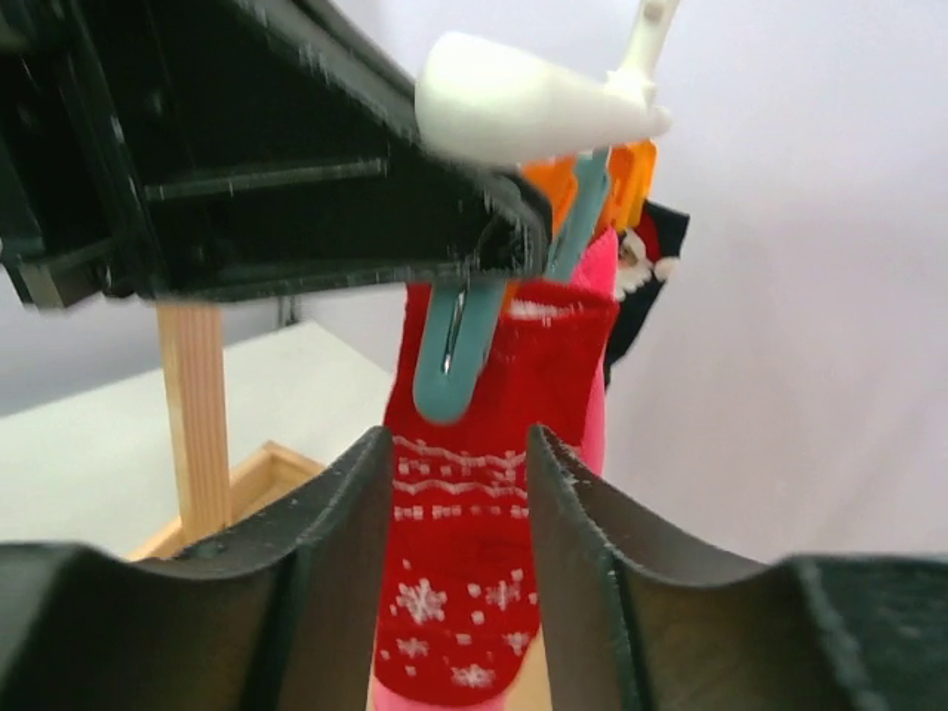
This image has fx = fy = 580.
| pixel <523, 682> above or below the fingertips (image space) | Below. |
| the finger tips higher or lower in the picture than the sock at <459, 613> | Higher. |
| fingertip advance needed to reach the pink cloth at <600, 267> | 154 millimeters. |
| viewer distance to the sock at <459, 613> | 255 millimeters. |
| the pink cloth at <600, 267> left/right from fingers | 71 millimeters right. |
